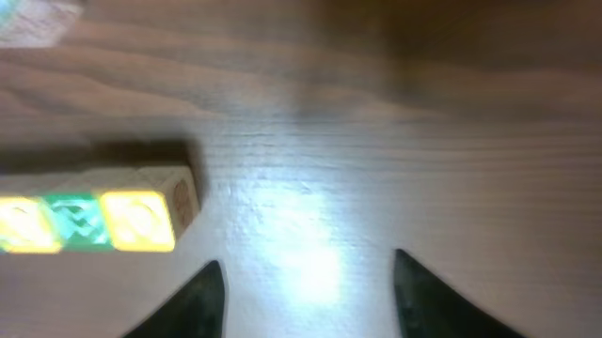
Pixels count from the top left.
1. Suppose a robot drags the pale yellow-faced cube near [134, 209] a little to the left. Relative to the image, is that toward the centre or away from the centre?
away from the centre
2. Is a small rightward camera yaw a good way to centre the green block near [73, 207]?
no
